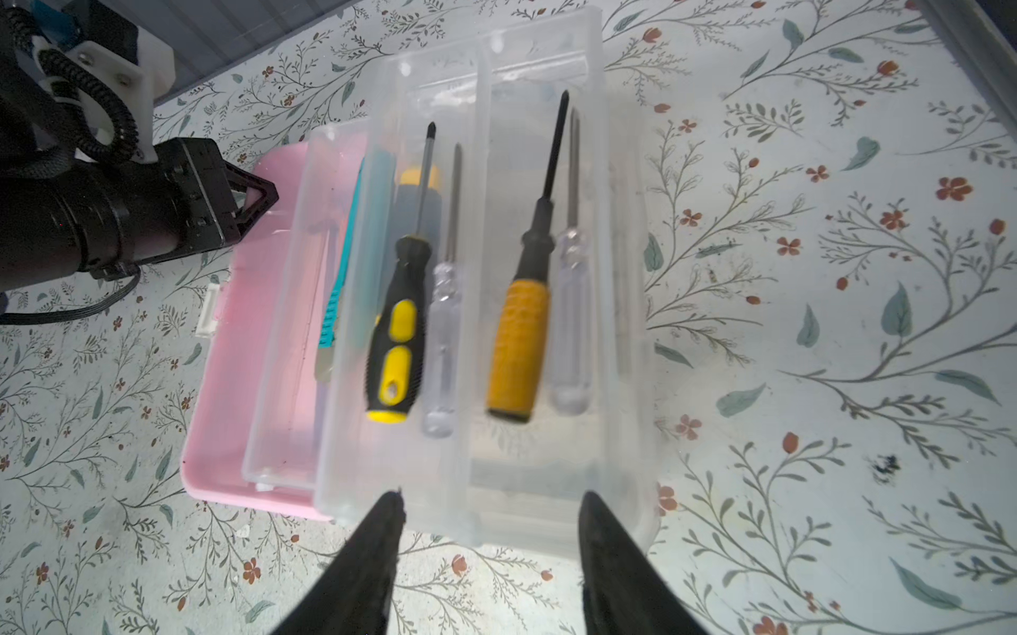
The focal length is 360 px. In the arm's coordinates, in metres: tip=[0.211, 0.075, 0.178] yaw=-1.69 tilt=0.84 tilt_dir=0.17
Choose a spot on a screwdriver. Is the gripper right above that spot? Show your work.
Screwdriver: pixel (397, 338)
Where the gripper would land: (562, 466)
Error right in the image ≈ -0.071 m
Error up in the image ≈ 0.067 m
Image right, in the arm's axes = (cos(yaw), sin(yaw)) = (cos(-1.69), sin(-1.69)) = (-0.119, -0.993)
Image up, in the arm's axes = (-sin(yaw), cos(yaw)) = (0.993, -0.119)
Move = error right · image right + error up · image up = -0.071 · (-0.119, -0.993) + 0.067 · (0.993, -0.119) = (0.075, 0.063) m
New position = tip + move = (0.211, 0.075) + (0.075, 0.063) = (0.286, 0.138) m
Length of the move = √(0.075² + 0.063²) = 0.098 m
Lined up (within 0.02 m)? 0.098 ≥ 0.02, so no
